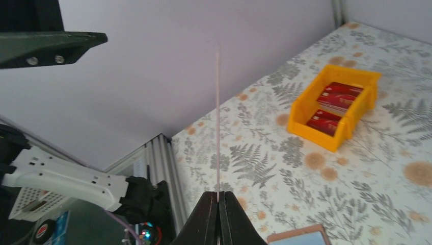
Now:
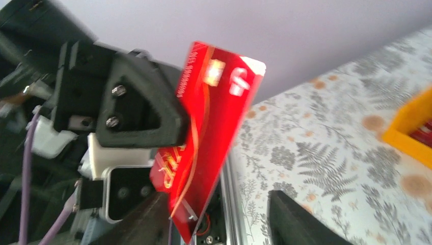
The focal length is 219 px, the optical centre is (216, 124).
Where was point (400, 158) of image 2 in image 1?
[302, 142]
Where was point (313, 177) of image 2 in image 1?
[244, 172]
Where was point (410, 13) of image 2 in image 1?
[297, 35]
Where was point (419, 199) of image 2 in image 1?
[316, 170]
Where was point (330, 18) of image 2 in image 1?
[239, 43]
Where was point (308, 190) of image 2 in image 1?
[241, 184]
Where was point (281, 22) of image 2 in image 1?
[201, 50]
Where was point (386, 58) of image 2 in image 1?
[288, 69]
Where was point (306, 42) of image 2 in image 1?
[226, 64]
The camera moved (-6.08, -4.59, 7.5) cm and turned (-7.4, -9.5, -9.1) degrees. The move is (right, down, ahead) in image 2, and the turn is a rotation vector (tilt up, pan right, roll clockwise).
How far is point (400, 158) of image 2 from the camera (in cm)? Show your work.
In image 1: (302, 142)
Lens distortion: small
Without the rotation = (302, 142) rotated by (7.4, 9.5, 9.1) degrees = (344, 131)
Shift in x = 344 - 400 = -56 px
Pixels from centre = 344 - 216 = 128 px
Depth = (focal length · move right - pixels from centre · move ahead) / shift = (219 · (-6.08) - 128 · 7.5) / (-56) = (-1331.52 - 960) / (-56) = -2291.52 / (-56) = 40.9 cm
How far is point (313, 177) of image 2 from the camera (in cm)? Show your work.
In image 1: (244, 172)
Lens distortion: small
Without the rotation = (244, 172) rotated by (7.4, 9.5, 9.1) degrees = (275, 151)
Shift in x = 275 - 313 = -38 px
Pixels from centre = 275 - 216 = 59 px
Depth = (focal length · move right - pixels from centre · move ahead) / shift = (219 · (-6.08) - 59 · 7.5) / (-38) = (-1331.52 - 442.5) / (-38) = -1774.02 / (-38) = 46.7 cm
